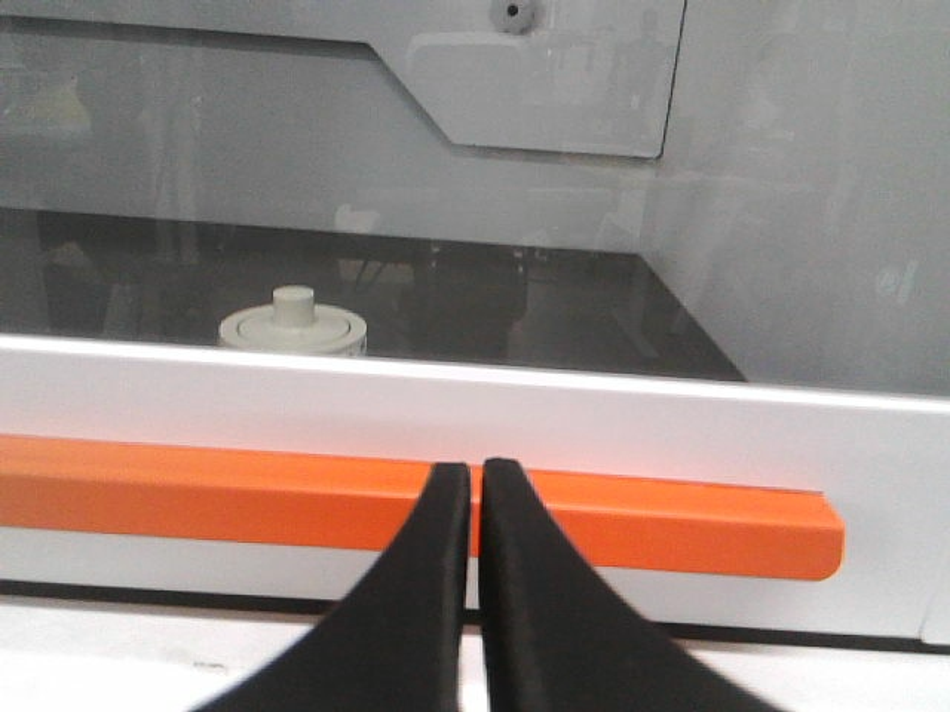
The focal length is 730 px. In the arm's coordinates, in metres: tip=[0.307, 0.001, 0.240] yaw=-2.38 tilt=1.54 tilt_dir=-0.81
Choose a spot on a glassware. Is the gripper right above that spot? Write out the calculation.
Glassware: at (291, 322)
Going straight down, the gripper lands: below the picture
Offset right in the picture ≈ -0.095 m
Offset up in the picture ≈ 0.269 m
Picture right, in the arm's axes = (cos(yaw), sin(yaw)) = (cos(-2.38), sin(-2.38)) = (-0.724, -0.690)
Picture up, in the arm's axes = (-sin(yaw), cos(yaw)) = (0.690, -0.724)
Move = offset right * picture right + offset up * picture up = -0.095 * (-0.724, -0.690) + 0.269 * (0.690, -0.724) = (0.254, -0.129) m
New position = tip + move = (0.307, 0.001) + (0.254, -0.129) = (0.561, -0.128) m
Distance to move = sqrt(0.254^2 + (-0.129)^2) = 0.285 m
Lined up (within 0.02 m)? 0.285 >= 0.02, so no
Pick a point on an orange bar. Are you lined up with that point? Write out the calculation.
Orange bar: at (221, 493)
Going straight down, the gripper lands: below the picture
Offset right in the picture ≈ -0.083 m
Offset up in the picture ≈ 0.112 m
Picture right, in the arm's axes = (cos(yaw), sin(yaw)) = (cos(-2.38), sin(-2.38)) = (-0.724, -0.690)
Picture up, in the arm's axes = (-sin(yaw), cos(yaw)) = (0.690, -0.724)
Move = offset right * picture right + offset up * picture up = -0.083 * (-0.724, -0.690) + 0.112 * (0.690, -0.724) = (0.137, -0.024) m
New position = tip + move = (0.307, 0.001) + (0.137, -0.024) = (0.444, -0.023) m
Distance to move = sqrt(0.137^2 + (-0.024)^2) = 0.139 m
Lined up (within 0.02 m)? 0.139 >= 0.02, so no
